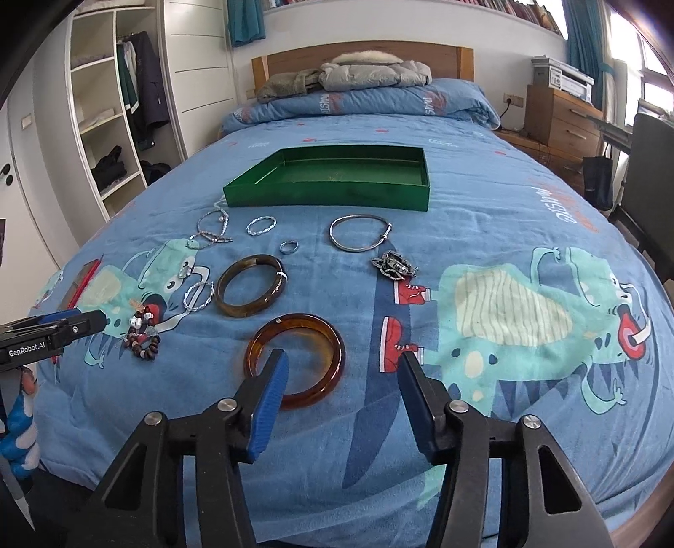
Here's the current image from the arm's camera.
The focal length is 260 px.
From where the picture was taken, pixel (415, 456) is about 0.13 m away.
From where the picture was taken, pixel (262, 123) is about 1.22 m away.
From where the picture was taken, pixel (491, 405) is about 0.14 m away.
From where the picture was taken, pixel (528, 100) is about 1.14 m away.
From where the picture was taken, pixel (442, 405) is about 0.08 m away.
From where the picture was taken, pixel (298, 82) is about 1.07 m away.
